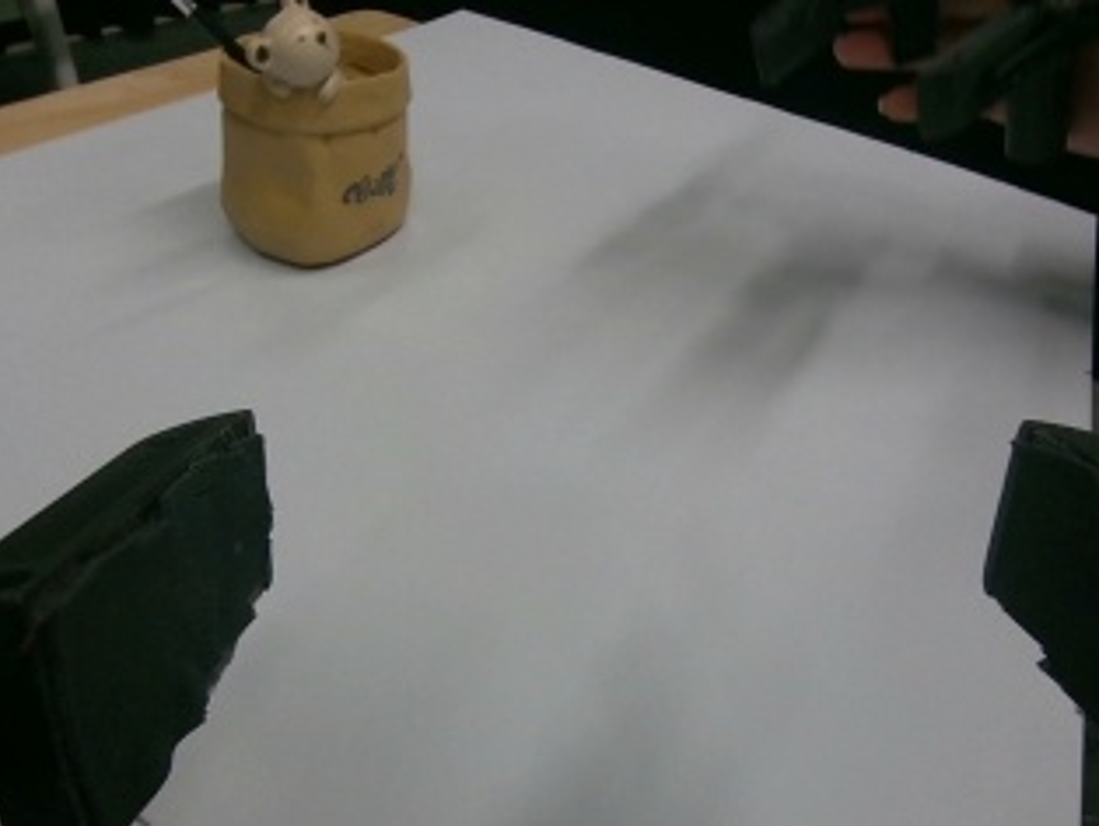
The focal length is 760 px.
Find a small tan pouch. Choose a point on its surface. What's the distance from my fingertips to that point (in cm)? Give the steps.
Where the fingertips would meet: at (621, 471), depth: about 11.4 cm
Small tan pouch: at (316, 169), depth: about 30.5 cm
Ahead = object depth - fingertip depth = 30.5 - 11.4 = 19.1 cm
Right of the fingertips: about -10.6 cm
Down from the fingertips: about -10.9 cm
Total distance = sqrt(ahead^2 + right^2 + down^2) = sqrt(19.1^2 + (-10.6)^2 + (-10.9)^2) = 24.4 cm
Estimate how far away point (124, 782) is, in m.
0.063
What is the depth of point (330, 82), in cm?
28.8
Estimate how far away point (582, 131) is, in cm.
48.3
